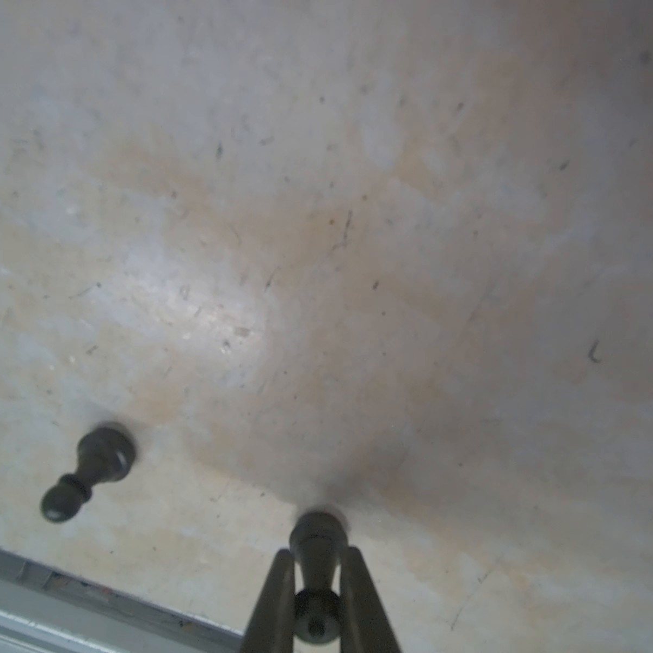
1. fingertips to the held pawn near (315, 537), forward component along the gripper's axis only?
0.6 cm.
